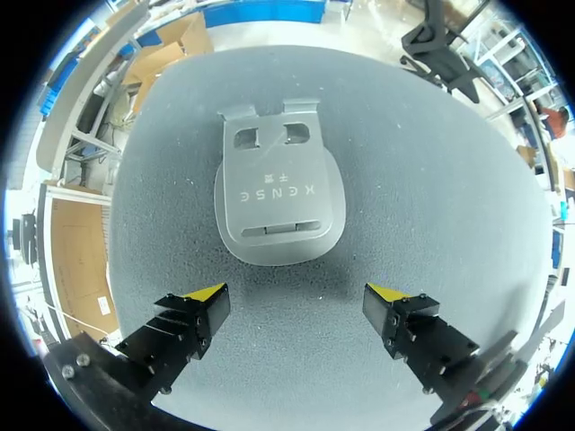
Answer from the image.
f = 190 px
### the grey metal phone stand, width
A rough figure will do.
0.09 m or so.

